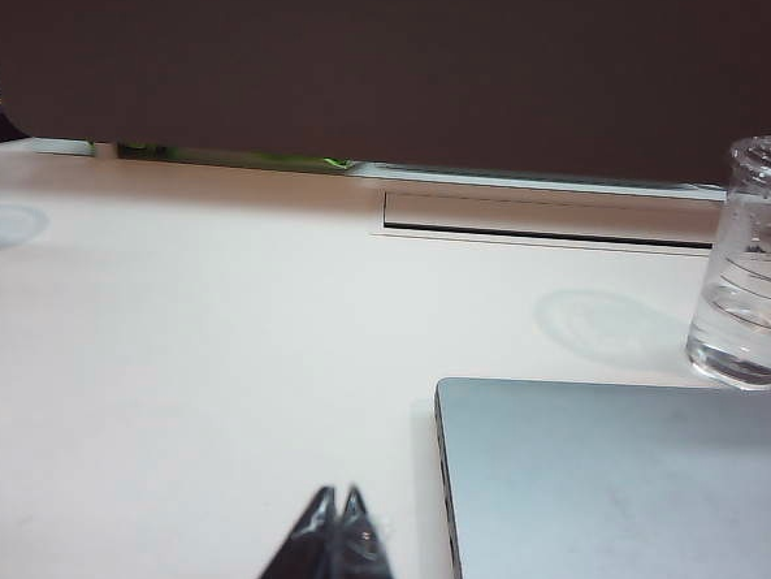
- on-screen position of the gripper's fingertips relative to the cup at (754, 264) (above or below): below
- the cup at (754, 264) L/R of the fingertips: right
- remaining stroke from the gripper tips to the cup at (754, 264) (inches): 9.6
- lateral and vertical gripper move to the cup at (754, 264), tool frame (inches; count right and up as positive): [8.5, -3.3]
